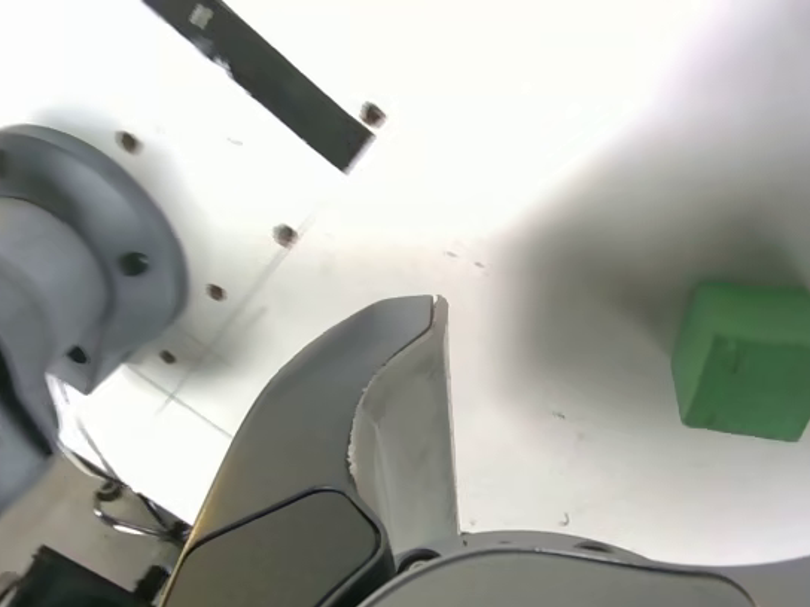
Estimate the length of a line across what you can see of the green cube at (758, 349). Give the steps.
Actual size ≈ 5.3 cm
Edges: (746, 435), (768, 288)
Size in the image = √((768 − 746)² + (435 − 288)²) = 149 px
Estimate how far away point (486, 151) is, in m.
0.202
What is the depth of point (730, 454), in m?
0.259
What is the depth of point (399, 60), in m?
0.190
